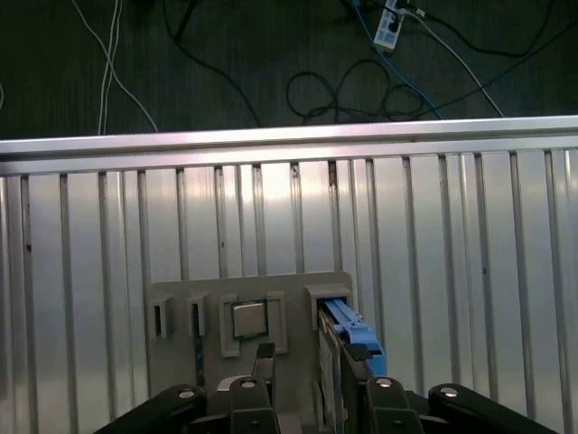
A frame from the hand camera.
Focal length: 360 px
Q1. The processor chip @ (x=246, y=318) — how wide is it in reality?
A. 3 cm
B. 5 cm
C. 8 cm
D. 2 cm
A1. A.

Q2. What distance is the processor chip @ (x=246, y=318) from the camera at?
A. 97 cm
B. 161 cm
C. 35 cm
D. 59 cm
A2. C.

